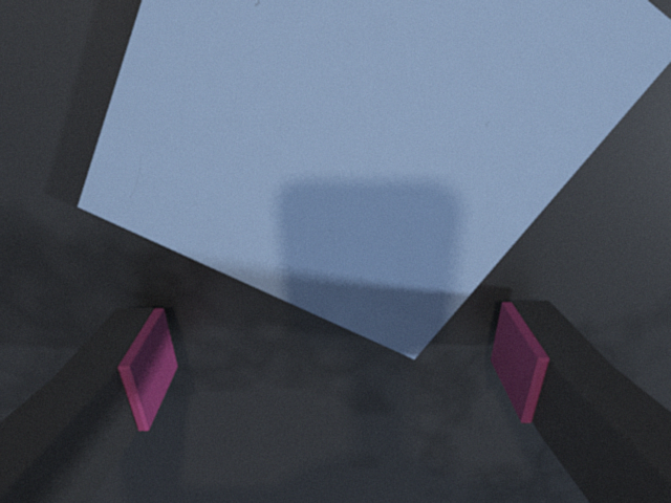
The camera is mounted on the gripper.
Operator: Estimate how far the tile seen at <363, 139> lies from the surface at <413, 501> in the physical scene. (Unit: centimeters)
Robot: 11.7
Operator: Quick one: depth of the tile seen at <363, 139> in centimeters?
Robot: 7.6
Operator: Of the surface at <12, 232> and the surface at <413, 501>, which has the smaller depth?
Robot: surface at <12, 232>
